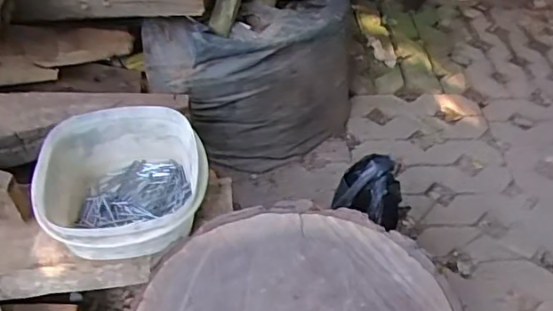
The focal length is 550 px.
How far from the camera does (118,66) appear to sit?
1134 millimetres

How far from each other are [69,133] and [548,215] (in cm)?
81.7

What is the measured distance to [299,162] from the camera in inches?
41.34

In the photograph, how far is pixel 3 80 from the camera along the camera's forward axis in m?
0.975

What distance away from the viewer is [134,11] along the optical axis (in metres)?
0.866

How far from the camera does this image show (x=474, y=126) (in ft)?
3.783

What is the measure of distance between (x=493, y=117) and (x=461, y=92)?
96 mm

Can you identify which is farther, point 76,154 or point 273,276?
point 76,154

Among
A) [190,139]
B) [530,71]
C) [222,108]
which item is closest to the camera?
[190,139]

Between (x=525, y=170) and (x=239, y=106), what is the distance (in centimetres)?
57.6

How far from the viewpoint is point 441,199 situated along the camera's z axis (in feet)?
3.309

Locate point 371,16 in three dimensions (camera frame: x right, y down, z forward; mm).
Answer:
(254, -373, 1476)

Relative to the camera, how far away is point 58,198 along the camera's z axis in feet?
1.910

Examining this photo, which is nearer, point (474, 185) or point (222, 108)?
point (222, 108)

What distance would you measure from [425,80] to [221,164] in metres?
0.540

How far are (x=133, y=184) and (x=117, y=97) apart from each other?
0.236 meters

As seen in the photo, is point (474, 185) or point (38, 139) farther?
point (474, 185)

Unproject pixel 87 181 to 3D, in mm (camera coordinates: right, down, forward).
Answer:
(-225, 31, 654)

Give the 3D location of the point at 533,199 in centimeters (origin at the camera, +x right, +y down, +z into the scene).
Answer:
(47.3, 8.1, 101.0)

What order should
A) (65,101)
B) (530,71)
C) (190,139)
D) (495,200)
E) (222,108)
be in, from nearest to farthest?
1. (190,139)
2. (65,101)
3. (222,108)
4. (495,200)
5. (530,71)

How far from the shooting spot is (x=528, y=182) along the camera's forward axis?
1038mm

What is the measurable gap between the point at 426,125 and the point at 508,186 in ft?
0.673

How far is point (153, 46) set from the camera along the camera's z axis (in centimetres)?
94.2
